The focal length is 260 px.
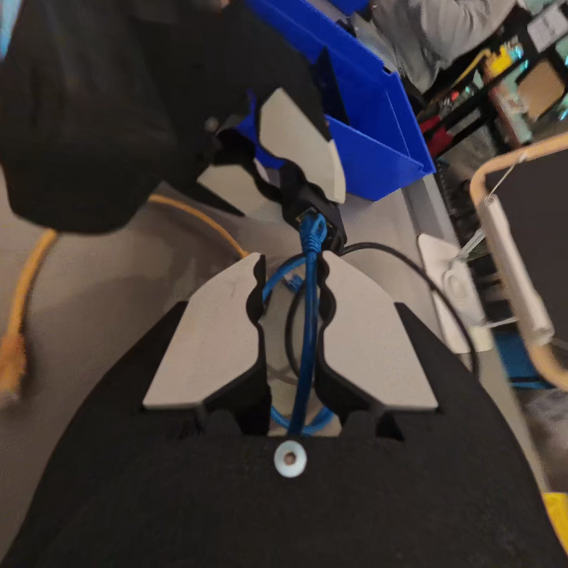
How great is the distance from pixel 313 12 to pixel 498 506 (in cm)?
49.9

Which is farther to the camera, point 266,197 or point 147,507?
point 266,197

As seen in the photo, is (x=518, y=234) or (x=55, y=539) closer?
(x=55, y=539)

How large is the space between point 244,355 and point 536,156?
0.516m

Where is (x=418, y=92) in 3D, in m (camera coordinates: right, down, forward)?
(0.558, -0.794, 1.050)

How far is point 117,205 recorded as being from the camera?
0.068 meters

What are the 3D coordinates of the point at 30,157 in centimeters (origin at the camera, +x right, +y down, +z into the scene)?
(-4.9, -2.4, 5.2)

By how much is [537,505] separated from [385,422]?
0.089 ft

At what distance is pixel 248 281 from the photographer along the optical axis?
0.104 metres

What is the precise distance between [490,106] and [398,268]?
2.692m

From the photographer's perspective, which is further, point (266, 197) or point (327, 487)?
point (266, 197)

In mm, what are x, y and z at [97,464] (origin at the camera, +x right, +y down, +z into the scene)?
(-36, 35, 54)

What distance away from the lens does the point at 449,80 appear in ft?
3.568

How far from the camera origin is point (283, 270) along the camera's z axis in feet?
0.635

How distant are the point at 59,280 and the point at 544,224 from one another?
536mm

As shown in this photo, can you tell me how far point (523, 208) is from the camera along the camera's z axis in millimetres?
357

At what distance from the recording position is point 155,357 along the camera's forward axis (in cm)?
7.5

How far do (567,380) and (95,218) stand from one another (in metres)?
0.476

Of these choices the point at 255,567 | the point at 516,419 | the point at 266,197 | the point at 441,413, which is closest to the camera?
the point at 255,567

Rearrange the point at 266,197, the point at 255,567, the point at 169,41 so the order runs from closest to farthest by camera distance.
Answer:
1. the point at 255,567
2. the point at 169,41
3. the point at 266,197

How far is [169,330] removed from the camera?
0.272 feet

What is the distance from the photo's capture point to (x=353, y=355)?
0.074 m

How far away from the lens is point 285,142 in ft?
0.468
